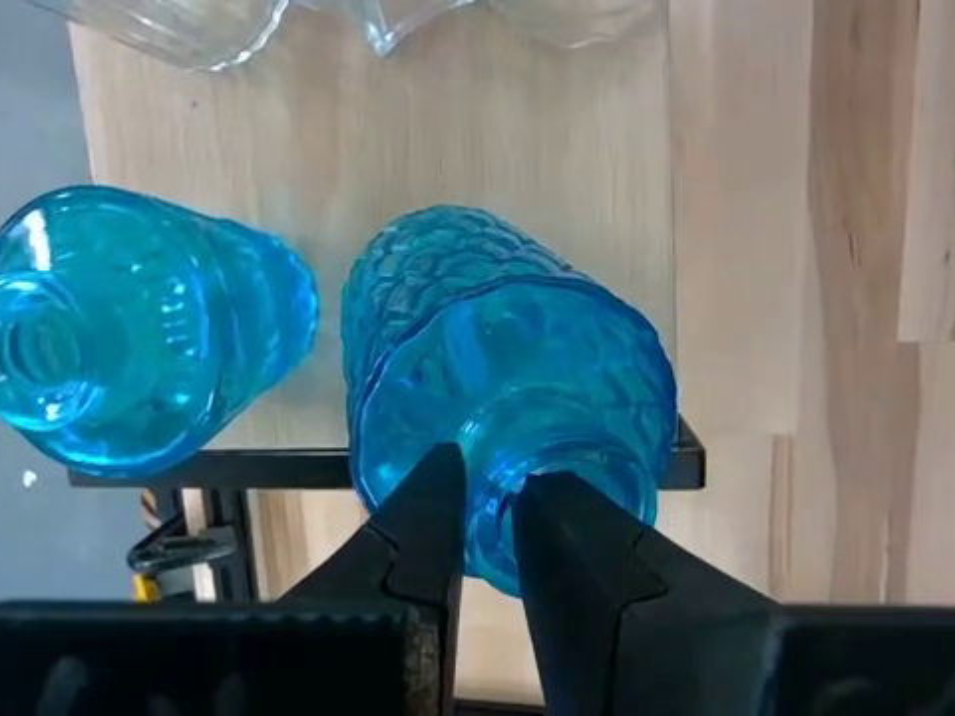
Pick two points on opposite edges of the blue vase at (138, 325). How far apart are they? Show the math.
Actual size ≈ 6.8 cm
Edges: (95, 474), (174, 205)
Size in pixels = √((174 − 95)² + (474 − 205)²) = 280 px
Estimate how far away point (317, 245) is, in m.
0.215
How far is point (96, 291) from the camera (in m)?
0.139
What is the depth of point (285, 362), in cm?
19.6
